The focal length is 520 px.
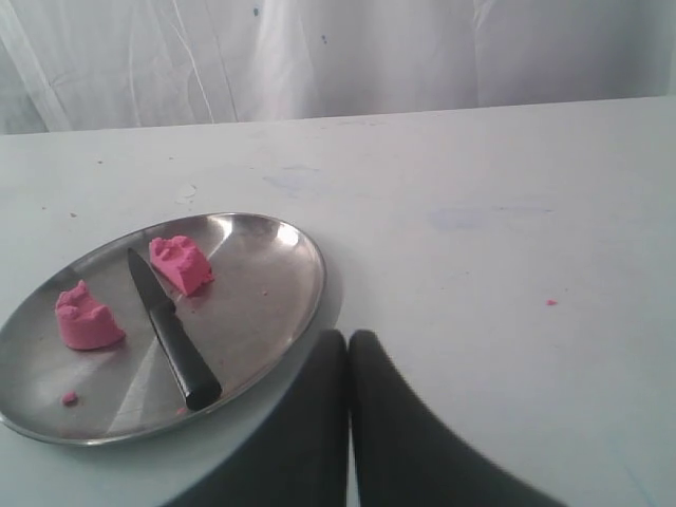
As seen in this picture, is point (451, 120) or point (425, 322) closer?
point (425, 322)

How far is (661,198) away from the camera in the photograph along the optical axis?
46.1cm

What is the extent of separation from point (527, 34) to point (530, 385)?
545 mm

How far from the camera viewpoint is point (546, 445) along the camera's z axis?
277 mm

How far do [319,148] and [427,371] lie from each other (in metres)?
0.40

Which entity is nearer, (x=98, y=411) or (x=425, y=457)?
(x=425, y=457)

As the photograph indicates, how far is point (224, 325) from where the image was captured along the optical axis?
39.3 cm

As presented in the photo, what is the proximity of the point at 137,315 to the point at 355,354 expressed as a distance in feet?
1.19

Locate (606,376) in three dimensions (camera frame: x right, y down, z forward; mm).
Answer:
(158, 87, 308)

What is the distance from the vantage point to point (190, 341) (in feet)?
1.15

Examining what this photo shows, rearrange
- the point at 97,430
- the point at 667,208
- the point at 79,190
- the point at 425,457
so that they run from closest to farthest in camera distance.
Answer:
1. the point at 425,457
2. the point at 97,430
3. the point at 667,208
4. the point at 79,190

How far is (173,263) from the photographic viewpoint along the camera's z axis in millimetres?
426

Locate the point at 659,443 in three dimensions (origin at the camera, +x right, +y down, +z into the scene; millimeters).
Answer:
(165, 110, 269)

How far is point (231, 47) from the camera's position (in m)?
0.82

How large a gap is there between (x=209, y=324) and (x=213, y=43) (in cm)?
57.4

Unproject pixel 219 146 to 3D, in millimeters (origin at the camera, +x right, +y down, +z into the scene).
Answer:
(-164, -115, 729)

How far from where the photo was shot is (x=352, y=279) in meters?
0.42

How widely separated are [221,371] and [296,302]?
0.08 metres

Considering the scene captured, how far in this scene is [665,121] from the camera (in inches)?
23.34

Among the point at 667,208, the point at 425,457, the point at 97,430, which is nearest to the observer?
the point at 425,457

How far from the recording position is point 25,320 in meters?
0.42

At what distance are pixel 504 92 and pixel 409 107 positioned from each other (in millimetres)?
138
